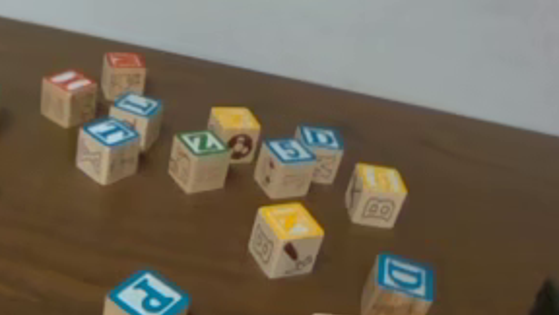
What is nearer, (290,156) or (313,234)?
(313,234)

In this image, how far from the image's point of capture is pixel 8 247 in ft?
1.097

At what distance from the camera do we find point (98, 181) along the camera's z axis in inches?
15.95

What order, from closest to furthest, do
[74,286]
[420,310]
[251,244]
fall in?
[74,286]
[420,310]
[251,244]

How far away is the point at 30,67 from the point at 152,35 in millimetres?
134

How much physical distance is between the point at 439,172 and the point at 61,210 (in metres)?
0.312

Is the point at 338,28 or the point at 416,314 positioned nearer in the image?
the point at 416,314

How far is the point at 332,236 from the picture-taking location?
425mm

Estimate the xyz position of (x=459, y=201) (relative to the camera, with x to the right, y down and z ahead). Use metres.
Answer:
(0.136, 0.033, 0.506)

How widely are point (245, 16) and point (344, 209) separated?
23.7cm

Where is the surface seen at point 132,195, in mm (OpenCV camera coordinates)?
(-96, 25, 405)

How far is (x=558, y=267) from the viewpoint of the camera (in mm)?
461

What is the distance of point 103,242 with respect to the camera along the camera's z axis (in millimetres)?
360

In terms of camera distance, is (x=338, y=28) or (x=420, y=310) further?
(x=338, y=28)

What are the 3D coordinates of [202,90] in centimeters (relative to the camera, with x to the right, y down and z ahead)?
(-7.0, -6.0, 56.1)

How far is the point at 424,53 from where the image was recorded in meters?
0.620

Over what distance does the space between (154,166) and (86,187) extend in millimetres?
57

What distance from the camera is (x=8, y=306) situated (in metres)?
0.301

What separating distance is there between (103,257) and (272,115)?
0.795 ft

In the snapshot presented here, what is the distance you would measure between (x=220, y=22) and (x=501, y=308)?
354 mm

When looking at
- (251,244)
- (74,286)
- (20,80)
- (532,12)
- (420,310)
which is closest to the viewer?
(74,286)

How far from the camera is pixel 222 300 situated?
34.6cm

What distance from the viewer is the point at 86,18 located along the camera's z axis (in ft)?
1.968
